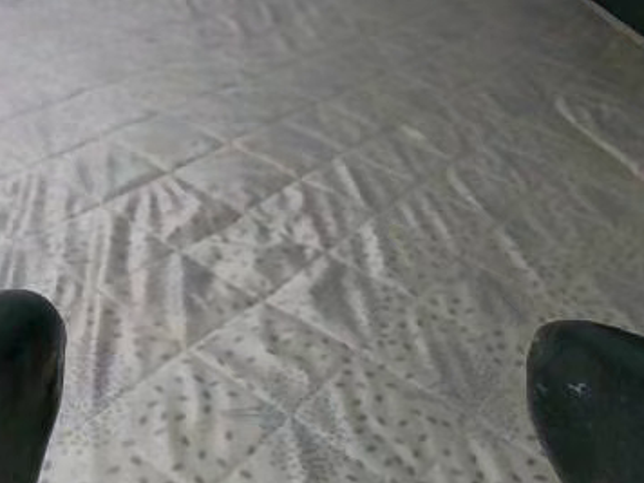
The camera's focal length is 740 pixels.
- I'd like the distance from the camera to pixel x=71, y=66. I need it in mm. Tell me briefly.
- From the viewpoint of this photo, pixel x=71, y=66 is 909 mm away.
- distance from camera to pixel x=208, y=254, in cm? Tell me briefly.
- Looking through the camera, pixel x=208, y=254 is about 65.9 cm away.
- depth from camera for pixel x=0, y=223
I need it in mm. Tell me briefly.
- In this image, the depth of pixel x=0, y=223 is roughly 636 mm.
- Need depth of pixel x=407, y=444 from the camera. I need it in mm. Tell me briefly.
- Measured from the camera, pixel x=407, y=444 is 527 mm away.
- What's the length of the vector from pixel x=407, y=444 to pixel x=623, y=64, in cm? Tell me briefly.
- In the real scene, pixel x=407, y=444 and pixel x=623, y=64 are separated by 101.0 cm, point to point.
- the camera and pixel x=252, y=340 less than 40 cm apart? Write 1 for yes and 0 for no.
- 0
